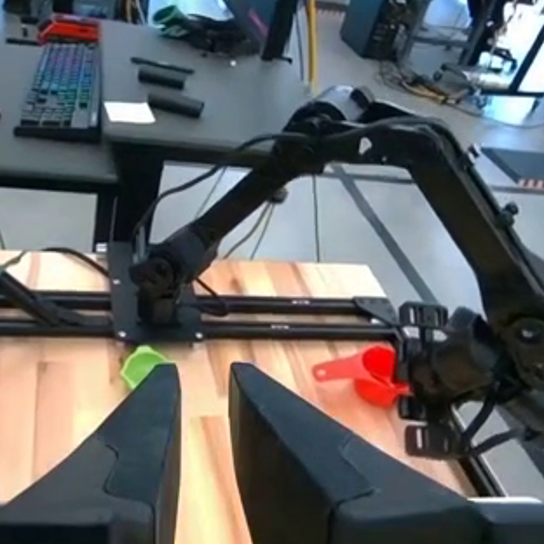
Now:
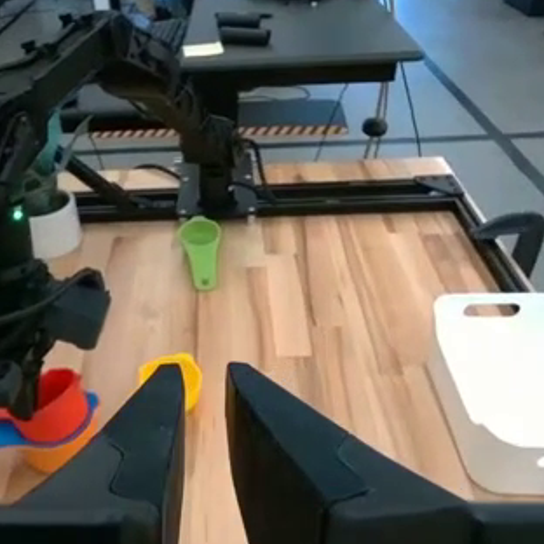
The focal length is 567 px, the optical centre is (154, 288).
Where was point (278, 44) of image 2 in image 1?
[207, 116]
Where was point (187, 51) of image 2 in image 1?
[112, 111]
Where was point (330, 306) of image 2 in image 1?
hidden
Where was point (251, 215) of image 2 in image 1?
[198, 342]
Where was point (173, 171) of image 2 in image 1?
[94, 261]
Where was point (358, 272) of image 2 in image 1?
hidden
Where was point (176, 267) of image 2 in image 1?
hidden
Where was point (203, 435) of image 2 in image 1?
out of view
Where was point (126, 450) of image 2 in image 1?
on the gripper
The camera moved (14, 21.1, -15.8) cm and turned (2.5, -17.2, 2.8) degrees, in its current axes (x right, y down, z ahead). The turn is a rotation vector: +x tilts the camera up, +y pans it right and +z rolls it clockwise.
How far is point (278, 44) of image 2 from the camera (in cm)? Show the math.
In image 1: (207, 116)
Lens distortion: small
Corrected for the turn = (207, 116) rotated by (-2.5, 17.2, -2.8) degrees = (379, 124)
Shift in x = 379 − 278 = 101 px
Pixels from centre = 379 − 154 = 225 px
Depth = (focal length × move right − pixels from centre × move ahead) / shift = (567 × 14 − 225 × (-15.8)) / 101 = (7938 − (-3555)) / 101 = 11493 / 101 = 113.8 cm
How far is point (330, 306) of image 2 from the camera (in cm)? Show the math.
In image 1: hidden, so can't triangulate
Depth ≈ 72.7 cm
